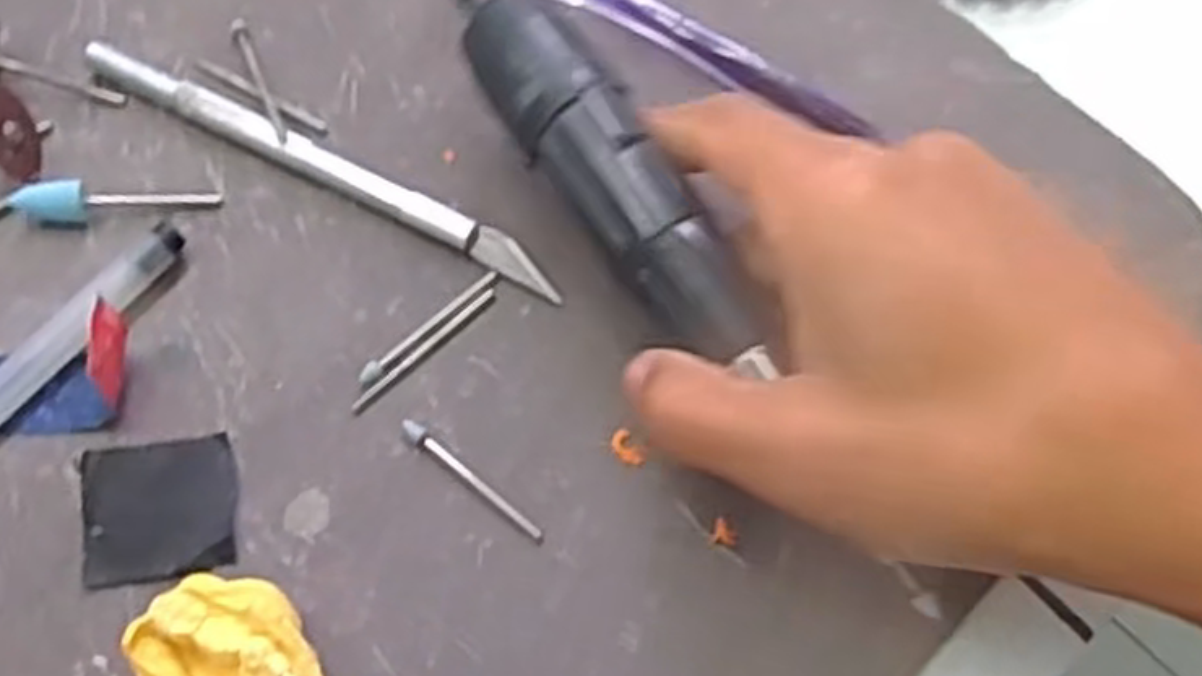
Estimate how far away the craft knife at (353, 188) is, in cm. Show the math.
Opposite edges: (84, 48), (545, 278)
Real span parallel to the image plane ≈ 12.9 cm
Span in pixels = √((545 - 84)² + (278 - 48)²) = 515 px
Focal length ≈ 1230 px
Distance = focal length · real span / span in pixels = 1230 · 12.9 / 515 = 30.8 cm
